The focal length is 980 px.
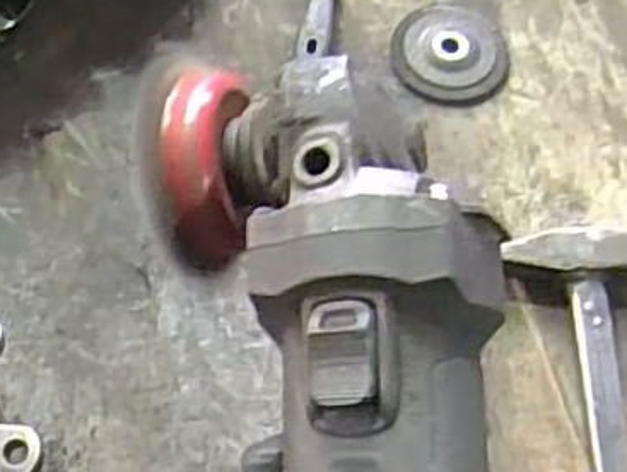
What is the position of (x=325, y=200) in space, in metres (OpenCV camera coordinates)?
(0.003, -0.010, 0.277)

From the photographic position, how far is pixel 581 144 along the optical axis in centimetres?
81.9

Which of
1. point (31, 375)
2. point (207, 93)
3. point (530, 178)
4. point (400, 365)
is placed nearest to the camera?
point (400, 365)

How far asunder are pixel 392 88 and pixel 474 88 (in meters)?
0.07

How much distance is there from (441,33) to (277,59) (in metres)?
0.14

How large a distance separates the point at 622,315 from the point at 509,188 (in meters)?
0.13

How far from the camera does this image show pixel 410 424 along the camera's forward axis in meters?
0.26

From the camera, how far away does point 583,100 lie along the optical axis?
0.84 metres

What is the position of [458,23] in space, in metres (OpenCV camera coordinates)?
(0.124, -0.182, 0.846)

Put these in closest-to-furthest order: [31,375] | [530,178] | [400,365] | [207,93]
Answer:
[400,365] < [207,93] < [31,375] < [530,178]

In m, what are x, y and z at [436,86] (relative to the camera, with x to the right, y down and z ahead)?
(0.102, -0.125, 0.827)

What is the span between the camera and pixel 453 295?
0.894 feet

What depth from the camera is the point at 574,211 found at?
0.79 metres

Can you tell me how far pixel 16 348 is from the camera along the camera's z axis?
27.57 inches

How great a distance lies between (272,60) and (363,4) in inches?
4.10

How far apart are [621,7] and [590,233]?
26.2 centimetres

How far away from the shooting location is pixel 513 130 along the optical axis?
32.19 inches

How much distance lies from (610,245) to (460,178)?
128 mm

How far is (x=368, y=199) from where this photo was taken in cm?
27.2

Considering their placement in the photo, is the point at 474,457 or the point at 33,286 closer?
the point at 474,457

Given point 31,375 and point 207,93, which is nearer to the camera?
point 207,93

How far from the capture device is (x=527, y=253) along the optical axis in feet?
2.41

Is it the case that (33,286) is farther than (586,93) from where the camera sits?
No
